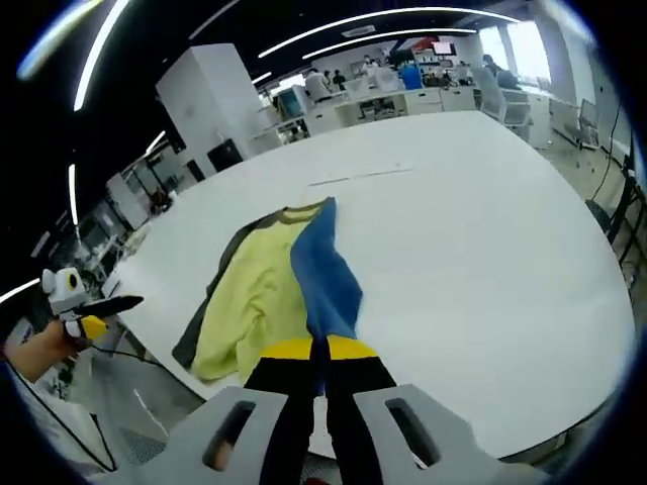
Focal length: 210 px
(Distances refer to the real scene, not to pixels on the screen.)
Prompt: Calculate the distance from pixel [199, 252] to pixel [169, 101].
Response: Roughly 342 centimetres.

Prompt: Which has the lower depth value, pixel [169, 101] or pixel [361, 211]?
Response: Pixel [361, 211].

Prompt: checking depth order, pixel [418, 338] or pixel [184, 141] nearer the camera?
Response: Pixel [418, 338].

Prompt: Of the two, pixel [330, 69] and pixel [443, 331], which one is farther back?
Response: Pixel [330, 69].

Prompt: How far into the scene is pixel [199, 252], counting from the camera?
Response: Roughly 58 centimetres.

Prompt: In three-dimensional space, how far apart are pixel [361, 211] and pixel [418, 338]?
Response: Roughly 28 centimetres.

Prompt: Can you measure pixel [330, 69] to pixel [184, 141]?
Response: Roughly 466 centimetres.

